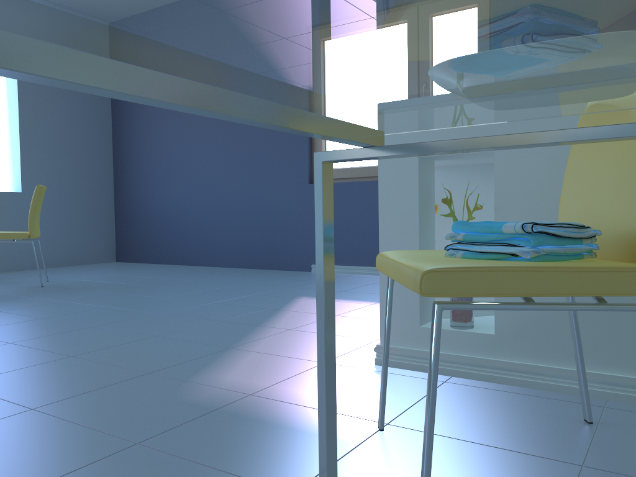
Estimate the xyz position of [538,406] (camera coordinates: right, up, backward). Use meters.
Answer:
(0.52, -0.40, -1.30)

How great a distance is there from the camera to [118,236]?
228 inches

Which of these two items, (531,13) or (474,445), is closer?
(531,13)

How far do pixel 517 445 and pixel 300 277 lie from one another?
119 inches

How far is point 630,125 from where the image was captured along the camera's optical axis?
0.60 metres

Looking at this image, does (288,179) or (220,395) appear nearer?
(220,395)

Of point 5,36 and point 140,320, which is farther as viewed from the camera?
point 140,320

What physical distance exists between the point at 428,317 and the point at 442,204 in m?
0.45

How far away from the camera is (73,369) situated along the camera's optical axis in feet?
5.53

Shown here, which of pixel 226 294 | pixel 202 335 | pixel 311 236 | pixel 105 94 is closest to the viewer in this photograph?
pixel 105 94

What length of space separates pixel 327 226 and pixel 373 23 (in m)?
0.51

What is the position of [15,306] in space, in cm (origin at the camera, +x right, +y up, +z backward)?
(-161, -36, -293)

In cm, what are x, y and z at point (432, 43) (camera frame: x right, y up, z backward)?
(8, 14, -39)

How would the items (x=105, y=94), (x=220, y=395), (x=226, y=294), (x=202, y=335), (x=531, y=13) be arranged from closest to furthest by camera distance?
(x=531, y=13) → (x=105, y=94) → (x=220, y=395) → (x=202, y=335) → (x=226, y=294)

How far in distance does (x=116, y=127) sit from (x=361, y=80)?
5752mm

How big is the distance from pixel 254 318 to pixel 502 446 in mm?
1545

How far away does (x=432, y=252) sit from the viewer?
109 cm

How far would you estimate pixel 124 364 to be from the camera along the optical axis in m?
1.73

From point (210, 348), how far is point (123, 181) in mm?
4251

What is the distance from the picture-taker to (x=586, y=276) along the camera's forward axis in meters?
0.80

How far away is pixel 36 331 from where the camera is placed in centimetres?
225

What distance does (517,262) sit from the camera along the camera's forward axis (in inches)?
33.3

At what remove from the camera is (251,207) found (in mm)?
4782
